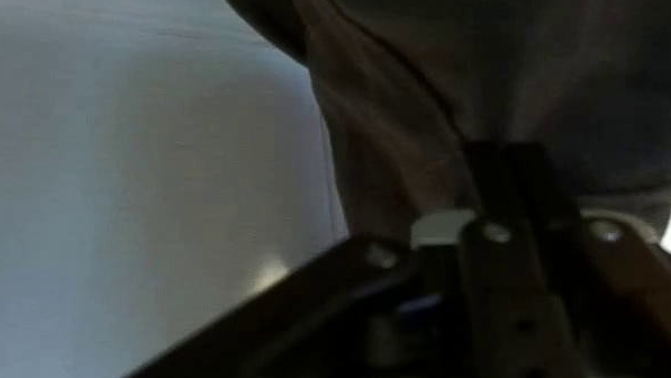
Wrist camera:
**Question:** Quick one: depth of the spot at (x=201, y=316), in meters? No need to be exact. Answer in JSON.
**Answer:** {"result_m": 0.32}

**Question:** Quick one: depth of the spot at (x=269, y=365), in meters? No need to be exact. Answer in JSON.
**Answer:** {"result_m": 0.10}

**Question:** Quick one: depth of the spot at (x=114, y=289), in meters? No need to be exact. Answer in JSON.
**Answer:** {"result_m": 0.32}

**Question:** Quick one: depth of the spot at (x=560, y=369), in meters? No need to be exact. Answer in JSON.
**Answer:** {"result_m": 0.09}

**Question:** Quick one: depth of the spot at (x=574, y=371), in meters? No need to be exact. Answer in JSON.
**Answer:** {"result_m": 0.09}

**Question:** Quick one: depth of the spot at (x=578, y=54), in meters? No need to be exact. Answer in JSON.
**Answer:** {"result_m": 0.17}

